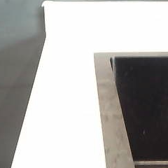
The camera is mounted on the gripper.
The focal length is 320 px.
Taking depth into account, what's the distance between pixel 111,142 and pixel 122,23?
A) 0.352 meters B) 0.173 meters
Answer:
A
what is distance of pixel 132,119 to the camera
A) 2.716 meters B) 0.917 meters C) 0.532 meters D) 1.578 meters
Answer:
C
What's the z-distance of pixel 122,23 from the camera?
A) 0.599 meters B) 0.899 meters C) 2.026 meters D) 1.350 meters
Answer:
A
Along the viewing direction, how far away is pixel 155,166?
A) 0.574 meters B) 1.117 meters C) 0.295 meters D) 2.174 meters
Answer:
A
